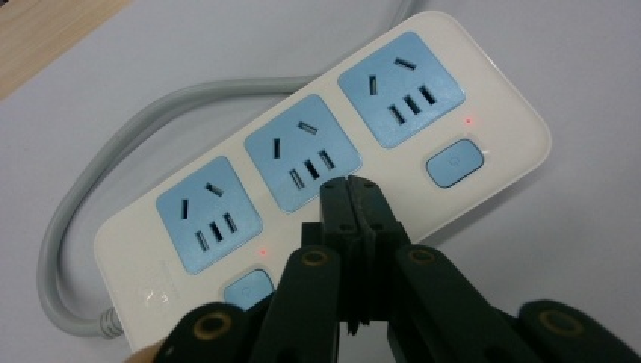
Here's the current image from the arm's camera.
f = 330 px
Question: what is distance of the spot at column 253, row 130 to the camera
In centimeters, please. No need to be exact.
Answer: 13cm

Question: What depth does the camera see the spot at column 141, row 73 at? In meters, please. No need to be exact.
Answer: 0.18m

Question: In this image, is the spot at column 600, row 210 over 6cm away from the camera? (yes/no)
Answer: Yes

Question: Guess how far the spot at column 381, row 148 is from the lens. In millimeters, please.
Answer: 116mm

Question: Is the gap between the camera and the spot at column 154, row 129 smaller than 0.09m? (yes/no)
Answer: No

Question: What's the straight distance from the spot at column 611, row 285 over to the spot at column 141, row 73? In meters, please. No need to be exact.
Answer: 0.24m

